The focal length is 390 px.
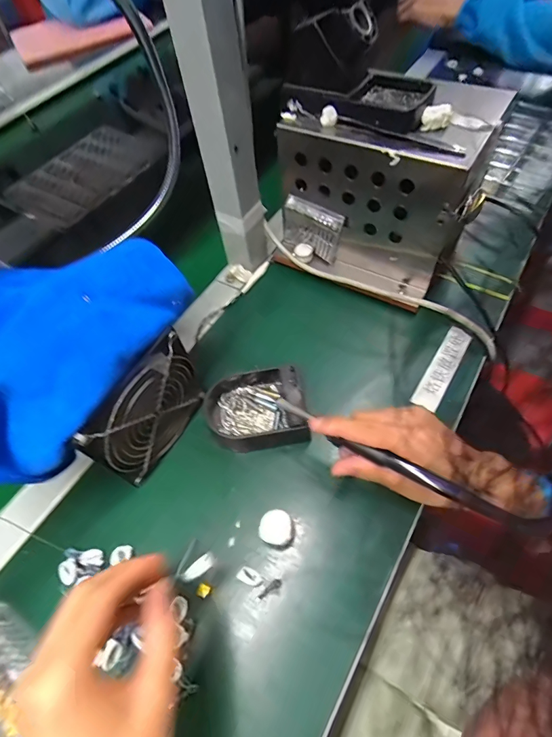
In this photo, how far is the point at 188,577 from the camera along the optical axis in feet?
0.920

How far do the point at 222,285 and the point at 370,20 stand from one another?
306 mm

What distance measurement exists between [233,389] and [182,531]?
149 mm

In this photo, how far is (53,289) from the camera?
0.892 feet

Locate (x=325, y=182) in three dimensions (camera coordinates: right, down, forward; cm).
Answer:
(5.5, -20.3, 42.6)

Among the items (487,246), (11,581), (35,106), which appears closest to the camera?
(11,581)

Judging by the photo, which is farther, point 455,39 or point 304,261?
point 455,39

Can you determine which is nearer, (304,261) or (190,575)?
(190,575)

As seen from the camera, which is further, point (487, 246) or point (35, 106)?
point (35, 106)

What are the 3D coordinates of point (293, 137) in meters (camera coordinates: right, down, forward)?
(0.019, -0.241, 0.406)

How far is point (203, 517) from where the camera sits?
37.8 cm

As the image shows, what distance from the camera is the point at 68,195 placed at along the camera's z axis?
66.8 centimetres

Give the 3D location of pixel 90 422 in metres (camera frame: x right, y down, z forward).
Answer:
(-0.136, 0.039, 0.285)

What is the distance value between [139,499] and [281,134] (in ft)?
1.311

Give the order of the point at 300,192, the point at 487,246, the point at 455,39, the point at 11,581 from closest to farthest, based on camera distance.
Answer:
the point at 11,581, the point at 300,192, the point at 487,246, the point at 455,39

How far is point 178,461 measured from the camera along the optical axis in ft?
1.271

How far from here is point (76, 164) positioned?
0.705 meters

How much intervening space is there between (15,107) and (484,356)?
107.7 cm

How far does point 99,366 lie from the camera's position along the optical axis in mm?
282

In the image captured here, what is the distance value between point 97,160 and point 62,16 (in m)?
0.788

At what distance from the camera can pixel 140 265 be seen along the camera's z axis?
0.314m

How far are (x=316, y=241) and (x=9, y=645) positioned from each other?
0.492 meters

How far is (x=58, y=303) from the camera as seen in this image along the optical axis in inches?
10.61
